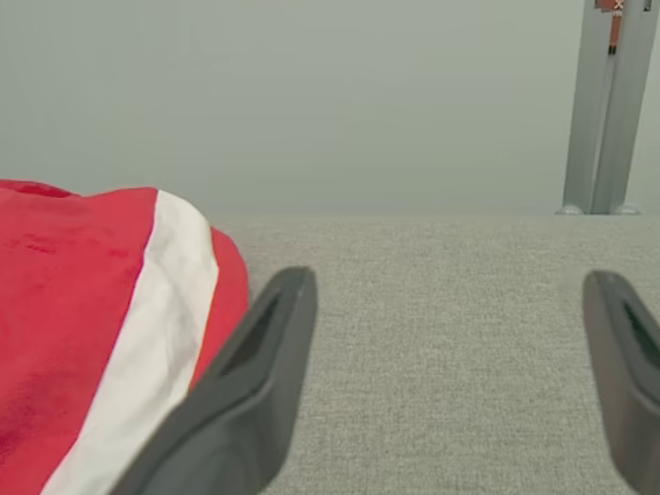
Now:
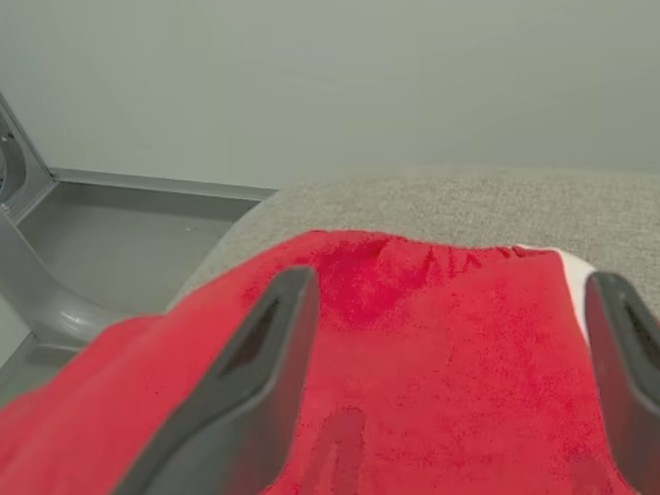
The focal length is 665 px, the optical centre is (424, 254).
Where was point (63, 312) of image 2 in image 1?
out of view
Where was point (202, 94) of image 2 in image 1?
out of view
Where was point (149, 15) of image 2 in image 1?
out of view
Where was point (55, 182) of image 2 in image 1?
out of view
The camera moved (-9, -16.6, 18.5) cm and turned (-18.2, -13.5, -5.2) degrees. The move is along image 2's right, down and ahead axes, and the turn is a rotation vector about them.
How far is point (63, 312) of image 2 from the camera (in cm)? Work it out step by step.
Match in image 1: out of view, so can't triangulate
Depth by eye ≈ 60.9 cm
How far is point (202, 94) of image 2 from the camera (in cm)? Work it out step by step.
Match in image 1: out of view, so can't triangulate
Depth by eye ≈ 65.0 cm
